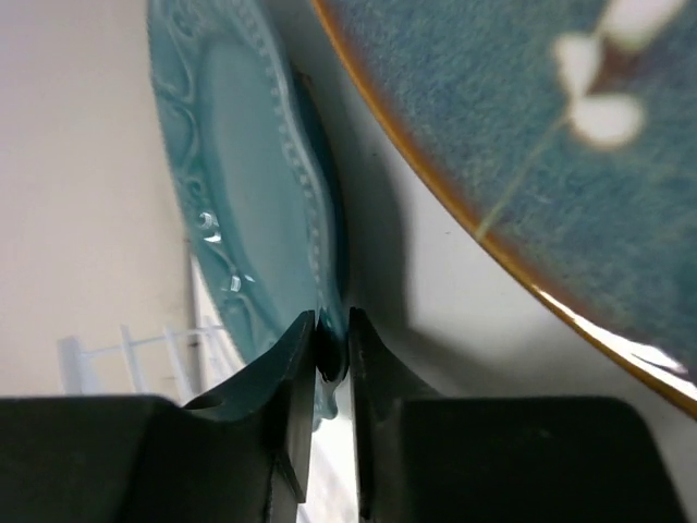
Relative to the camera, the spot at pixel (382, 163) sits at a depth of 0.117 meters.
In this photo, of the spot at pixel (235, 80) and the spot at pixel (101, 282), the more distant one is the spot at pixel (101, 282).
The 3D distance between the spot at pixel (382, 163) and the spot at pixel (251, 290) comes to 0.131 meters.
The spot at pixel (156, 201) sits 0.422 meters from the camera.
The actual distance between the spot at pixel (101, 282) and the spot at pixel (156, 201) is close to 0.132 meters.
